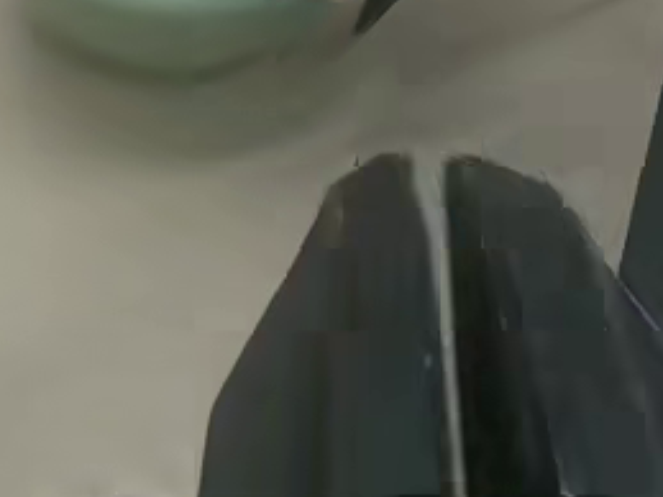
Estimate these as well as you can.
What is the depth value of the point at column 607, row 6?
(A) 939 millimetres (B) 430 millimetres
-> B
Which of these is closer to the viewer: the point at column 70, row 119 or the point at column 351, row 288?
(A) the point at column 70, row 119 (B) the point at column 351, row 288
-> B
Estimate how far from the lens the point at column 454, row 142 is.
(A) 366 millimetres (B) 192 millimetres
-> A
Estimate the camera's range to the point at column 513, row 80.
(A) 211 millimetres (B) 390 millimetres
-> B
